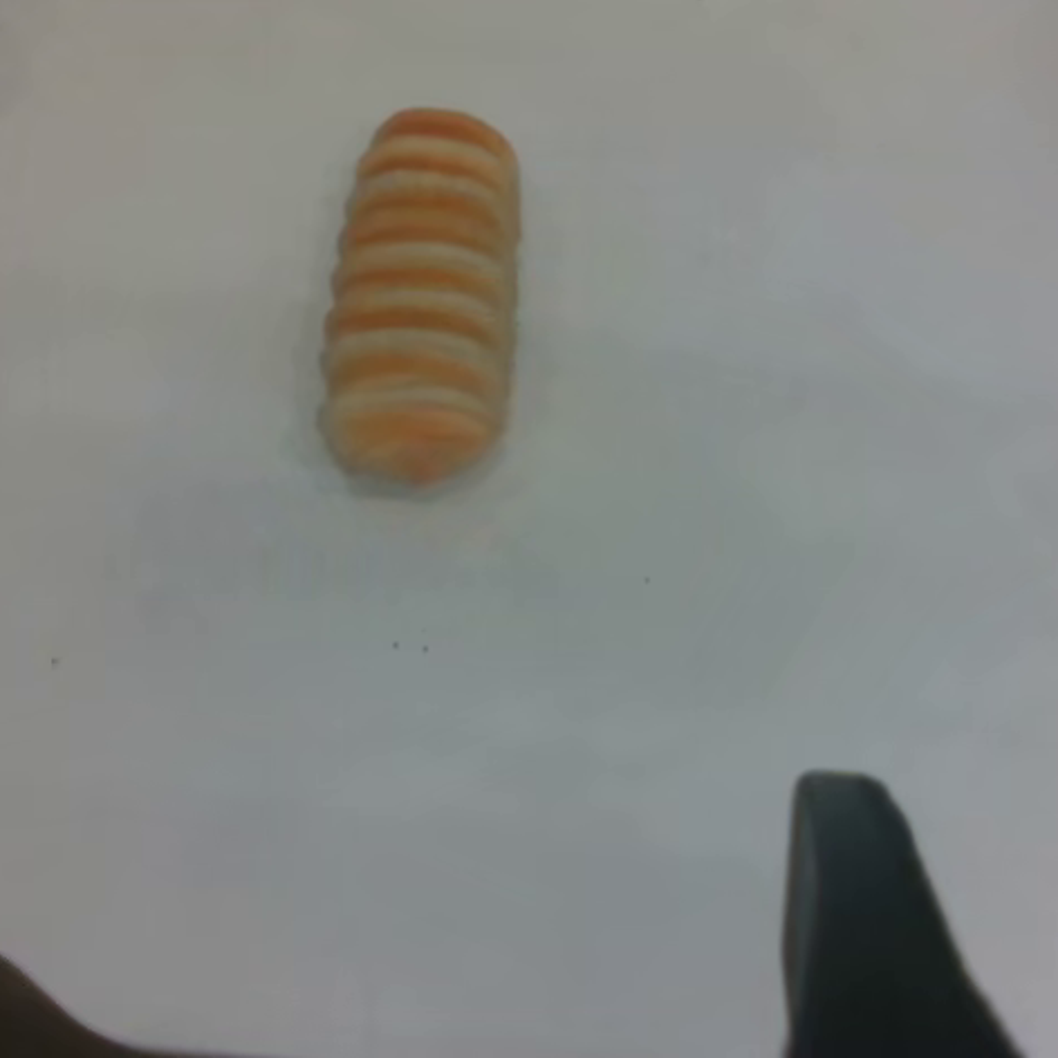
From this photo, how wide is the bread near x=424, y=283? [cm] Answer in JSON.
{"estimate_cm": 6}
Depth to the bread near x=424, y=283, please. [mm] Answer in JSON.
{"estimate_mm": 466}
